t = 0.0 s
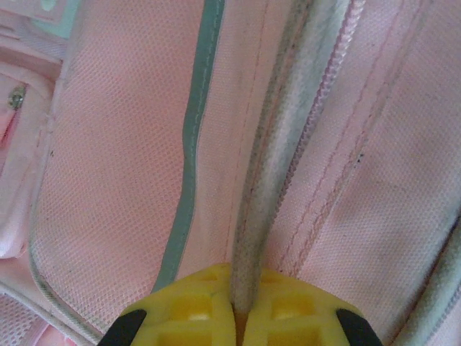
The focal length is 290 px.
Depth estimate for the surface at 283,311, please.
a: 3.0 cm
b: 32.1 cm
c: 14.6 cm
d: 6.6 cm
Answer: d
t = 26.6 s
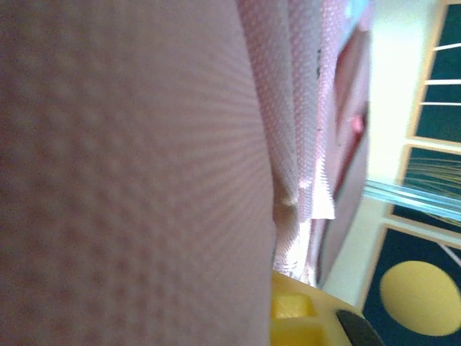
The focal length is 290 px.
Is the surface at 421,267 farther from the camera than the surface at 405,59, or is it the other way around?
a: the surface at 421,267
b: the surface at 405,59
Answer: a
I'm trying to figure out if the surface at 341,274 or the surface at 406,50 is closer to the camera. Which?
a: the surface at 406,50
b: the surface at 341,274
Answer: a
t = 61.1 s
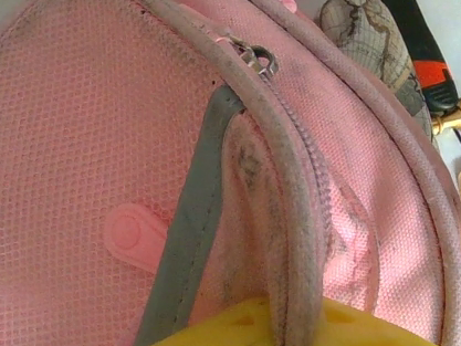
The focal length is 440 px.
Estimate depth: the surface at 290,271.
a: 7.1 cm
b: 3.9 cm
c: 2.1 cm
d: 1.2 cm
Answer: a
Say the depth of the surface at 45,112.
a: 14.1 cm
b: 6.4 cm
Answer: a
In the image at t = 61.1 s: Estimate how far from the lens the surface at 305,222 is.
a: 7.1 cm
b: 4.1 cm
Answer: a
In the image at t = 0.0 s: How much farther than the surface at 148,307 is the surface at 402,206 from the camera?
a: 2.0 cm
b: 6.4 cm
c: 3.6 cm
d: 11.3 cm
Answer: a
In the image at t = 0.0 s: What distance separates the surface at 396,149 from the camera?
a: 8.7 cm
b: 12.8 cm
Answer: a
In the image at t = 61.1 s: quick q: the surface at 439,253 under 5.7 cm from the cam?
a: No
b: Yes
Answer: a
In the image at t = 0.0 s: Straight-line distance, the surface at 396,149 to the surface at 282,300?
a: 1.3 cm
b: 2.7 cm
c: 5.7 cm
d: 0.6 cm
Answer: c
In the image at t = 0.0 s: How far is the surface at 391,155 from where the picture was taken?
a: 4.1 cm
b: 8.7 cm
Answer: b
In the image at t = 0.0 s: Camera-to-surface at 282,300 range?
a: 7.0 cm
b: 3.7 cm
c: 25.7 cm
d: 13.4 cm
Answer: a
